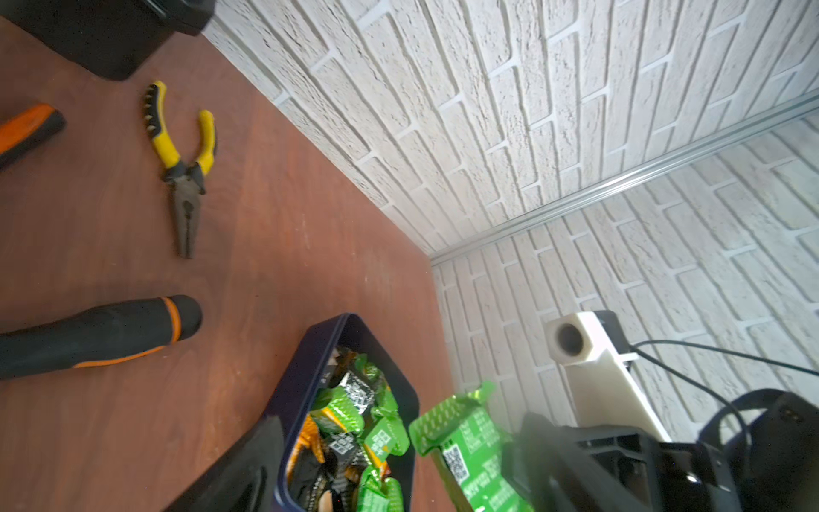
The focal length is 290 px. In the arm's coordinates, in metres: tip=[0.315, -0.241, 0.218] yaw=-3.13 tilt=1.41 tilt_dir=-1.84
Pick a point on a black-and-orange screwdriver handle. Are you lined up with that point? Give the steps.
Black-and-orange screwdriver handle: at (115, 333)
Going straight down, the gripper lands at: (105, 488)
Offset right in the picture ≈ -0.048 m (as if seen from straight overhead; perspective puts the point's pixel right of the landing spot)
Offset up in the picture ≈ 0.063 m
Picture right, in the arm's axes = (cos(yaw), sin(yaw)) = (cos(-3.13), sin(-3.13)) = (-1.000, -0.012)
Picture up, in the arm's axes = (-sin(yaw), cos(yaw)) = (0.012, -1.000)
Move = offset right × picture right + offset up × picture up = -0.048 × (-1.000, -0.012) + 0.063 × (0.012, -1.000) = (0.049, -0.062) m
Goal = tip + move = (0.315, -0.241) + (0.049, -0.062) = (0.364, -0.303) m
Distance to move = √(0.049² + (-0.062)²) = 0.079 m
Lined up (within 0.02 m)? 0.079 ≥ 0.02, so no
